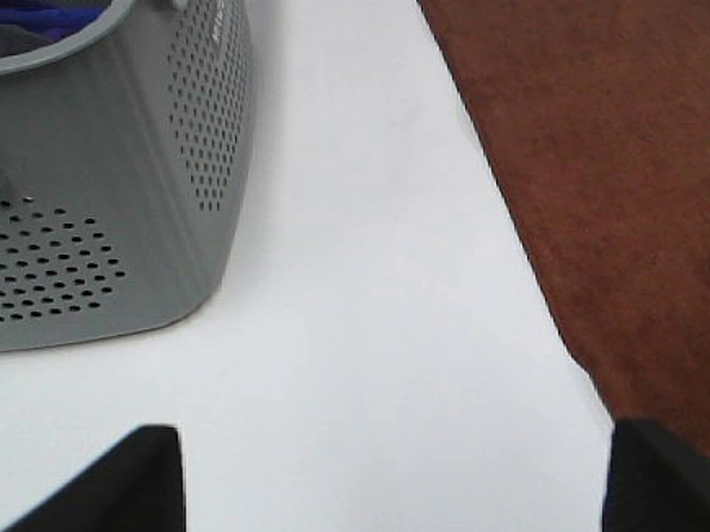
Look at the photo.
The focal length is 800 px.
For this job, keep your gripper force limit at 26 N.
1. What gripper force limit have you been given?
26 N
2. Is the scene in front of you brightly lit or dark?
The scene is brightly lit, with the white surface looking very pale.
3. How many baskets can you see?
There is one basket in view.
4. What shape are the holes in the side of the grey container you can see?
Small and rounded
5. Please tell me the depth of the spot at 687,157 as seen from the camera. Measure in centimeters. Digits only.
51.4
